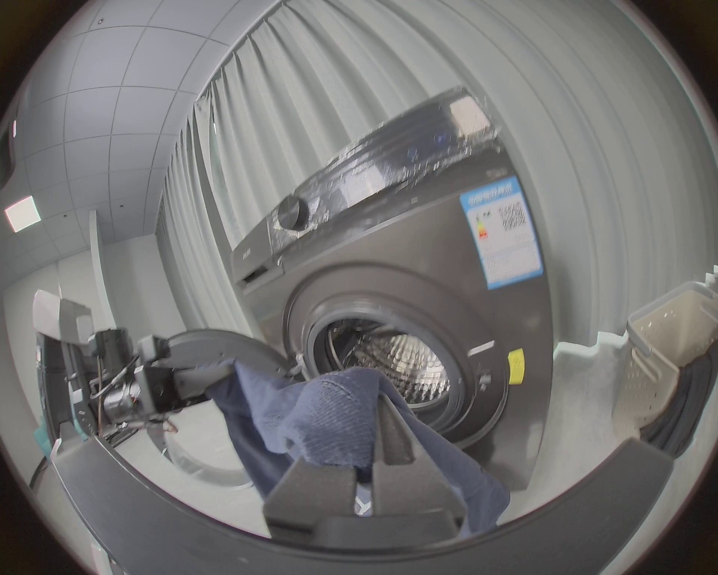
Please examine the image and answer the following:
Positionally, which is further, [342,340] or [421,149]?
[342,340]

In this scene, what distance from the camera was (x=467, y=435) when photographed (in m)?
0.28

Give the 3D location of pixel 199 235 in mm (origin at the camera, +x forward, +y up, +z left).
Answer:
(1452, 476, 1483)

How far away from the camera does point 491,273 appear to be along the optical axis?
7.60 inches

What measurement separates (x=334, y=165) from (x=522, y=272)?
0.893 feet

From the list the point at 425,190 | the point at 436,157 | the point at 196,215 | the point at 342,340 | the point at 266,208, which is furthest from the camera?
the point at 196,215

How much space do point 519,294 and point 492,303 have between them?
3.3cm

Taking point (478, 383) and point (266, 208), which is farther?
point (266, 208)

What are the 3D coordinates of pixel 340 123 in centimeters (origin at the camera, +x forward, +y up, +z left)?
(77.8, 80.4, 9.5)

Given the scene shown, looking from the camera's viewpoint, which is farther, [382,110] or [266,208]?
[266,208]

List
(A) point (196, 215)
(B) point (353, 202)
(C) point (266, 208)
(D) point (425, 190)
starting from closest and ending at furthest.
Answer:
(D) point (425, 190) → (B) point (353, 202) → (C) point (266, 208) → (A) point (196, 215)

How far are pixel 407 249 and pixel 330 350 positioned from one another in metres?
0.35

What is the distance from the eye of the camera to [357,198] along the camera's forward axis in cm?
23.2

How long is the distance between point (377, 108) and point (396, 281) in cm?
87.6

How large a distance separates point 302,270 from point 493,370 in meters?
0.34

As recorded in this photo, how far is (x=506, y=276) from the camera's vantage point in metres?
0.18

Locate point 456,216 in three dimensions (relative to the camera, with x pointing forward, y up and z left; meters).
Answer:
(0.193, 0.077, -0.107)

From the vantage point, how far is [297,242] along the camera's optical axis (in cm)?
30.7

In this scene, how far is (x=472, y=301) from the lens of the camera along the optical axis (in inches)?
8.44

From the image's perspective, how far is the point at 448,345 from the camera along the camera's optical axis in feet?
0.83

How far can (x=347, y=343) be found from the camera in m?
0.65

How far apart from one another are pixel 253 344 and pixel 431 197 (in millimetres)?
430

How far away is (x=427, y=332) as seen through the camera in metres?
0.26
